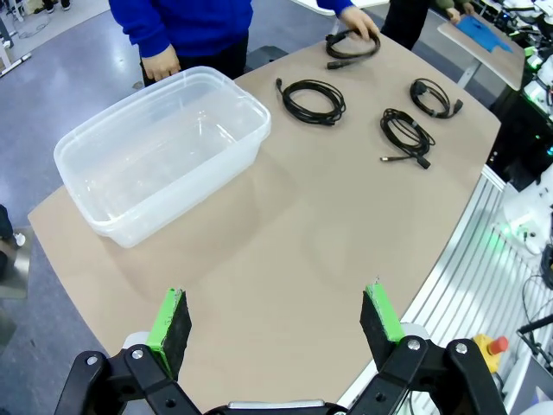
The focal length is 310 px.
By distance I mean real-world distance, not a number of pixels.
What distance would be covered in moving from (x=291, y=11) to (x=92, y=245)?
319.8 centimetres

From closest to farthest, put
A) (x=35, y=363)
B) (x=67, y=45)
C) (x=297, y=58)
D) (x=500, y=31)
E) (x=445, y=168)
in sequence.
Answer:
1. (x=445, y=168)
2. (x=297, y=58)
3. (x=35, y=363)
4. (x=500, y=31)
5. (x=67, y=45)

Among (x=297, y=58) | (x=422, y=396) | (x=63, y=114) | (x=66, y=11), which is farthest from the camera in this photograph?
(x=66, y=11)

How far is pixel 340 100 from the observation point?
2.327ft

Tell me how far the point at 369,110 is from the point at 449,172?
0.813ft

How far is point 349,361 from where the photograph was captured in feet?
1.41

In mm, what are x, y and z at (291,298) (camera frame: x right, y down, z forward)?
(25, 132, 469)

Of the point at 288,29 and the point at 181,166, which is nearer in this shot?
the point at 181,166

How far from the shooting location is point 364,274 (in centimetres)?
50.6

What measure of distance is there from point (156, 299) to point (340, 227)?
330 mm

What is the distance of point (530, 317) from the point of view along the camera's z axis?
660mm

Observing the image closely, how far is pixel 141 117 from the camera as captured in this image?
0.51 meters

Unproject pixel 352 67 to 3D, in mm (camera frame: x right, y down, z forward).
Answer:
(221, -411, 803)

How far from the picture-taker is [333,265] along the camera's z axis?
506mm

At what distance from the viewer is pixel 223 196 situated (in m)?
0.54

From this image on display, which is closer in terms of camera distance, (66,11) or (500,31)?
(500,31)

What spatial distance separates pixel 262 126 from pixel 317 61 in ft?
1.47

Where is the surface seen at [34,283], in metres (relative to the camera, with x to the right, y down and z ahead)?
(-1.177, 0.344, 1.185)

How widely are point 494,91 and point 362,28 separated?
3149 millimetres

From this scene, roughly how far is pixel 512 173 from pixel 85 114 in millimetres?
3152

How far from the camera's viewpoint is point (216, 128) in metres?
0.60

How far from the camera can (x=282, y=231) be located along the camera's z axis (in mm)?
524

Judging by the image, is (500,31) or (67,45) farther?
(67,45)
